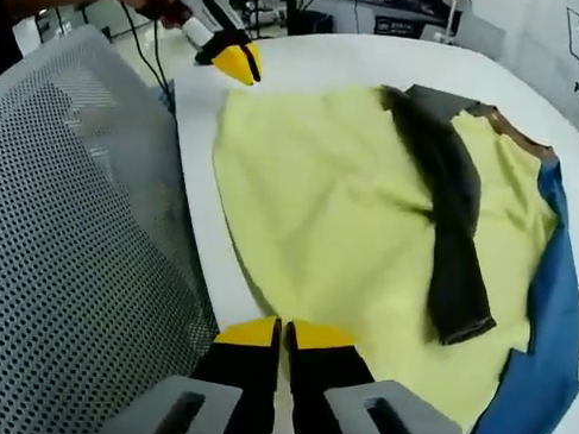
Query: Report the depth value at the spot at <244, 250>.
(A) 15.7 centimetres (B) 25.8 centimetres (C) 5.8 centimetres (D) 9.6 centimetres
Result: A
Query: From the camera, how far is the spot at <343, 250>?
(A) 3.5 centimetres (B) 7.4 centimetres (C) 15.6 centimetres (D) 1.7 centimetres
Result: C
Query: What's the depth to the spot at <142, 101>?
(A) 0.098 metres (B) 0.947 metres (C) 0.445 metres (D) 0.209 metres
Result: D
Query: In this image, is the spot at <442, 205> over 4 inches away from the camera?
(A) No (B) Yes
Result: B
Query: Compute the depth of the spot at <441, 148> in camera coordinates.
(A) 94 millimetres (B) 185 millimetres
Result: B
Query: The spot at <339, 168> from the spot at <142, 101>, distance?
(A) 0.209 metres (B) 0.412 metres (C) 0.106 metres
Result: A
